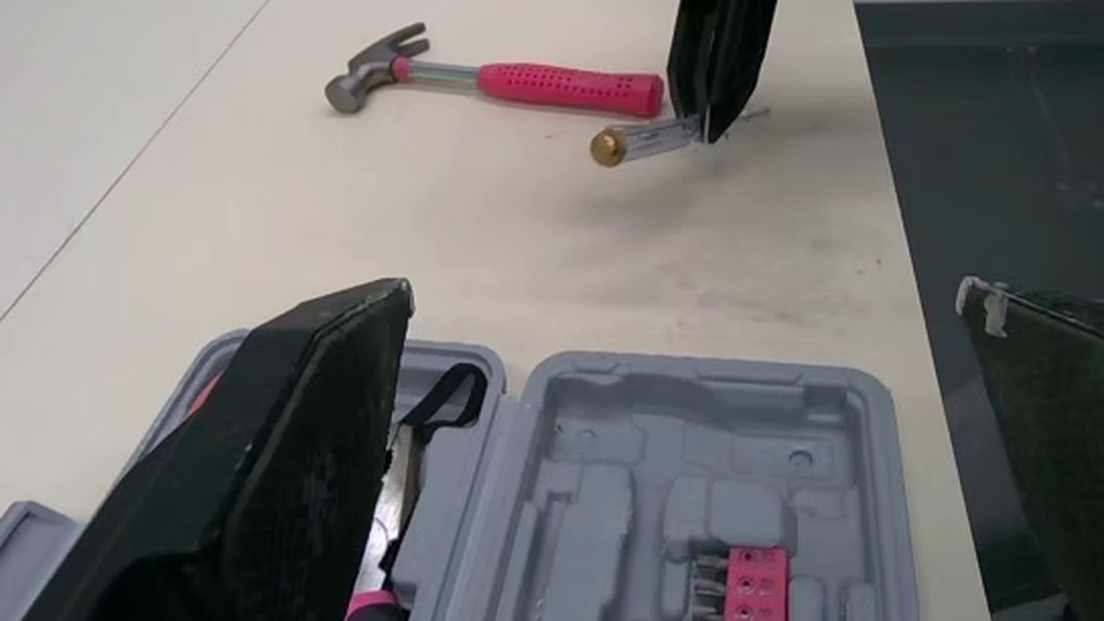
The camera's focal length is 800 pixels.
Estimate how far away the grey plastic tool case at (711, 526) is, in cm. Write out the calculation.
Real size ≈ 14.4 cm
Opposite edges: (410, 526), (906, 526)
Apparent size = 906 - 410 = 496 px
Depth = focal length × real size / apparent size = 800 × 14.4 / 496 = 23.2 cm
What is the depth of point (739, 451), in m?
0.253
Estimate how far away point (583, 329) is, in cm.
30.5
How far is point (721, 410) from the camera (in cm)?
26.1
